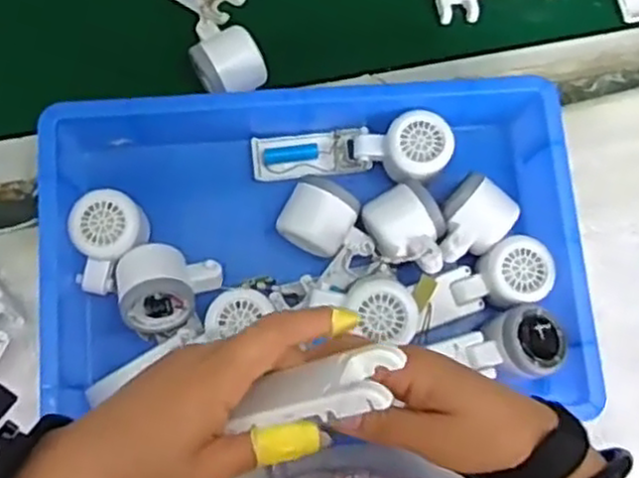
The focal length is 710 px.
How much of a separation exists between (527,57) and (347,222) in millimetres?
261

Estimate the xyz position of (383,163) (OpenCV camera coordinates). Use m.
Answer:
(0.057, -0.068, 0.631)

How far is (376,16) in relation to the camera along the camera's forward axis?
817 millimetres

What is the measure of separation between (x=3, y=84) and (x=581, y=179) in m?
0.598

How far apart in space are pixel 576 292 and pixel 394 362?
0.301m

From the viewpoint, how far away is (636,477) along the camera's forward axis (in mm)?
628

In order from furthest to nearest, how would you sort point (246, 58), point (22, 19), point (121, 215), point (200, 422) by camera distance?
point (22, 19)
point (246, 58)
point (121, 215)
point (200, 422)

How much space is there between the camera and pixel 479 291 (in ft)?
1.972

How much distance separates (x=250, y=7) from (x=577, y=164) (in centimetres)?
40.6

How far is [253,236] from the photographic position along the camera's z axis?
0.634 metres

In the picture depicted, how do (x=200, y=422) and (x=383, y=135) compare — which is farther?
(x=383, y=135)

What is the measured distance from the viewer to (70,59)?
0.773m

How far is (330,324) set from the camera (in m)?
0.332

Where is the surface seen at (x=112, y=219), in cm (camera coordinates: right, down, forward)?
(-16.7, -1.6, 57.3)

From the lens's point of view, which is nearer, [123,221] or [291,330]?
[291,330]

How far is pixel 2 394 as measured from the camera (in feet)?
1.060

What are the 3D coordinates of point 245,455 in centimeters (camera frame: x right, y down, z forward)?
(-3.3, 9.7, 31.9)

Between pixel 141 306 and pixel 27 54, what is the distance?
0.355 meters

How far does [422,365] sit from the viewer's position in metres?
0.373

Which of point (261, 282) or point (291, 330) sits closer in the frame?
point (291, 330)

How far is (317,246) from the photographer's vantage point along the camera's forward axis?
59.2cm

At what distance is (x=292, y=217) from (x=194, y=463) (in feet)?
1.020

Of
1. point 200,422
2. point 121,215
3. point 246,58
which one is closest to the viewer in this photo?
point 200,422
